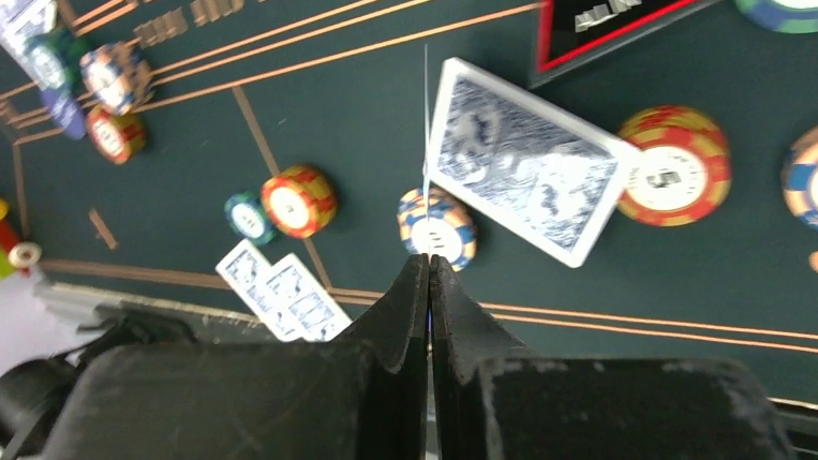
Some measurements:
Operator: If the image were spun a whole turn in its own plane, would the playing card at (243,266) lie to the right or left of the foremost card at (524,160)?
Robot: left
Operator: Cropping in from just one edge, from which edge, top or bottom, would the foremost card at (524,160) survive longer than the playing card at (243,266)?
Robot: bottom
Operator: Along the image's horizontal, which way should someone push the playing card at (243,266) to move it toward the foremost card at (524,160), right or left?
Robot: right
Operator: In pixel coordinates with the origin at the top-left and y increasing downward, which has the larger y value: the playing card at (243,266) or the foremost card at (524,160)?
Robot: the playing card
